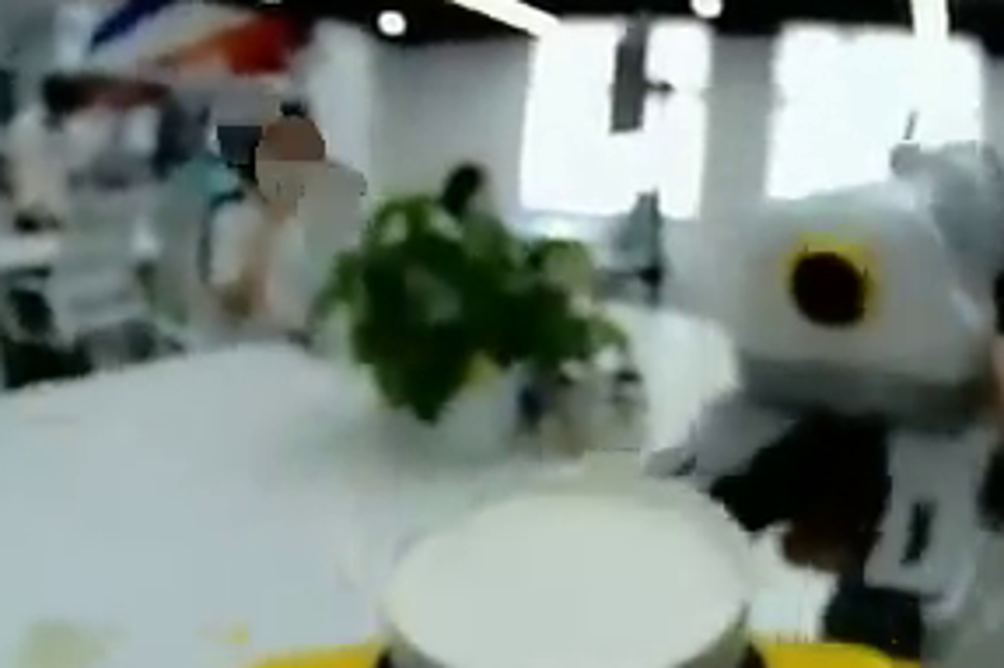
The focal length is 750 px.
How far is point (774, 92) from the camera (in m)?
5.327
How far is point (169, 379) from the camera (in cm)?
109.9
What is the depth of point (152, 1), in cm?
477.6
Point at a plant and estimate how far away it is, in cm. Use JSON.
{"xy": [446, 299], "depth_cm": 80.0}
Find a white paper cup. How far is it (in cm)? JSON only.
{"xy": [561, 620], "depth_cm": 9.1}
